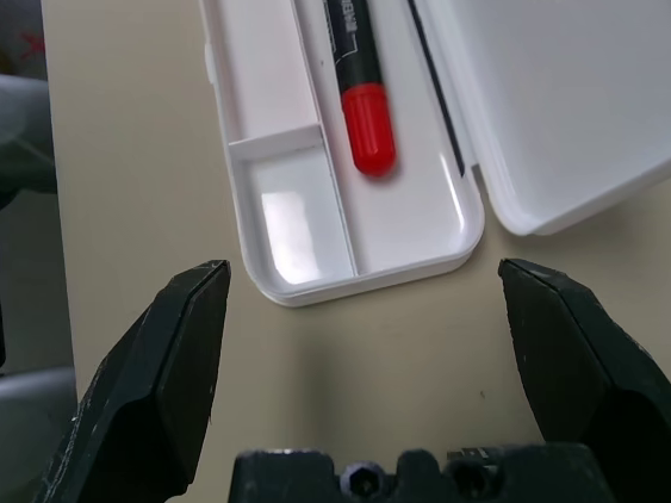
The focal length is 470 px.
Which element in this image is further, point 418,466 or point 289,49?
point 289,49

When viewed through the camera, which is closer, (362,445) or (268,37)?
(362,445)

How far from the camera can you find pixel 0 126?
0.343 metres

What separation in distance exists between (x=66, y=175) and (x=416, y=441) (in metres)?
0.172

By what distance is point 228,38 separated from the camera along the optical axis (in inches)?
7.78

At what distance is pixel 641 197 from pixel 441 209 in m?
0.074

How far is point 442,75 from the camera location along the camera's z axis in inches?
6.93

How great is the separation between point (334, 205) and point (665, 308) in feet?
0.392

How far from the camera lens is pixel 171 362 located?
3.17 inches

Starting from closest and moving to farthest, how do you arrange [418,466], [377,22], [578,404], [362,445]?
[418,466]
[578,404]
[362,445]
[377,22]

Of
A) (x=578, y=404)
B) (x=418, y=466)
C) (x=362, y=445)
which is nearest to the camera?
(x=418, y=466)

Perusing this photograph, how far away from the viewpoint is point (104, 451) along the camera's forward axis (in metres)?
0.067

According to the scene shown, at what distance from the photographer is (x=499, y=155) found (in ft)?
0.514

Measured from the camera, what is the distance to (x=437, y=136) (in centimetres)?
17.6

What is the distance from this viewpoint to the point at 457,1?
17.2cm

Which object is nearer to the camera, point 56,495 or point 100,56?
point 56,495

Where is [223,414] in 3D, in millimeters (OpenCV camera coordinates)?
(-39, 57, 164)

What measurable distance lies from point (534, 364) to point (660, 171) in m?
0.051

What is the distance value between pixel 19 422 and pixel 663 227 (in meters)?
0.364

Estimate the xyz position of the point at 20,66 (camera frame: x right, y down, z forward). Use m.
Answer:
(-0.754, -0.444, 1.103)

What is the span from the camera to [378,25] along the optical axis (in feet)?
0.623

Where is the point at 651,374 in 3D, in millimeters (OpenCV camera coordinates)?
(52, 20, 78)

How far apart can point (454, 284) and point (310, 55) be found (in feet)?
0.357
